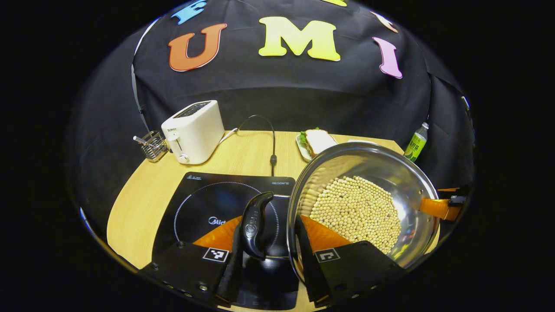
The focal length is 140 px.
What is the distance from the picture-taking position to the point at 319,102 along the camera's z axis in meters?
0.539

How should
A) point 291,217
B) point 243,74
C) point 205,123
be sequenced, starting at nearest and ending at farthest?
point 291,217, point 205,123, point 243,74

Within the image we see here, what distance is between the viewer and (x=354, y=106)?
0.536m

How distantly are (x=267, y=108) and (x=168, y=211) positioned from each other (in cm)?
54.5

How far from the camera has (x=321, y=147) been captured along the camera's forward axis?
0.395 meters

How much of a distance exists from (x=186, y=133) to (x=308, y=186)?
32.0cm

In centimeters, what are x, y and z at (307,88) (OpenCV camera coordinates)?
(13.1, -32.7, 49.8)

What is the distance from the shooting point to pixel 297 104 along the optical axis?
21.48 inches

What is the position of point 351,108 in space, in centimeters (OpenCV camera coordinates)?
(35.5, -26.5, 54.4)

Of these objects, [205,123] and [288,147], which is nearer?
[205,123]

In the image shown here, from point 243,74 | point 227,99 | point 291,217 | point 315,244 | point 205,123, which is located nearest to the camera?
point 315,244

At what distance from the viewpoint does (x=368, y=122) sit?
1.897ft

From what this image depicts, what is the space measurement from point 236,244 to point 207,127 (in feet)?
1.248

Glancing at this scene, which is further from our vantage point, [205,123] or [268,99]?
[268,99]

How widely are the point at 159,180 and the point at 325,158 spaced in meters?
0.450

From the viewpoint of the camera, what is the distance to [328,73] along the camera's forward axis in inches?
17.55

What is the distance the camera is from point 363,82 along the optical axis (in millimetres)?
448

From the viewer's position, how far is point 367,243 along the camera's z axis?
6.3 centimetres

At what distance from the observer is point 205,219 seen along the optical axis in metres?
0.198

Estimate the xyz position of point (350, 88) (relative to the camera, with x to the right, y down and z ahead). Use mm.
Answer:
(335, -352, 478)

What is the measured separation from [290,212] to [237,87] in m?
0.564

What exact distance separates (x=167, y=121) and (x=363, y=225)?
1.685 feet

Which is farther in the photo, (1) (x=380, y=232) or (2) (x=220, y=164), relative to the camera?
(2) (x=220, y=164)
